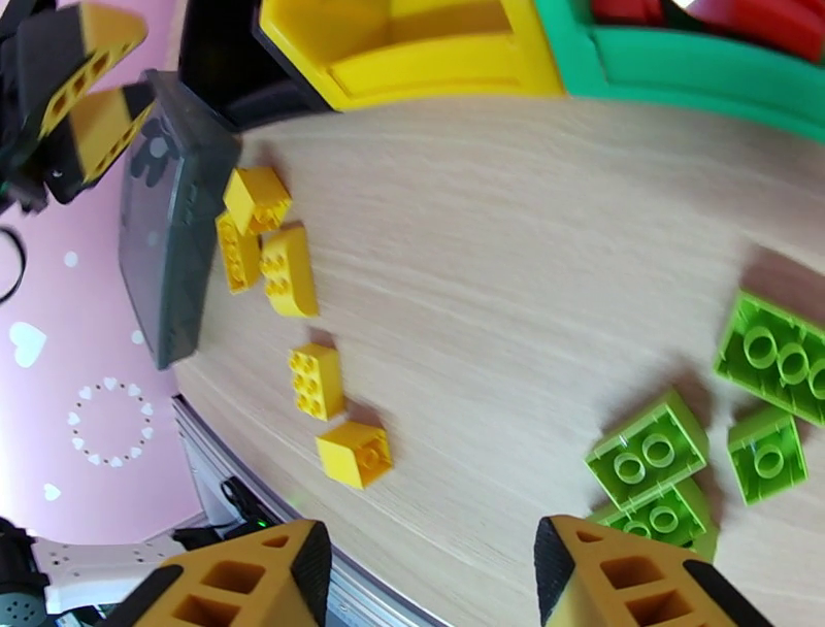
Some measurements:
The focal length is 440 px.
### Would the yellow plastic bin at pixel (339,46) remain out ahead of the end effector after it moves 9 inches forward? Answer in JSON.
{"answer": false}

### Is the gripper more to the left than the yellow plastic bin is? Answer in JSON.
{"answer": false}

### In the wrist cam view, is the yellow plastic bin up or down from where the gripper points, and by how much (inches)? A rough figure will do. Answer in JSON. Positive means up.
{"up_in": 5}

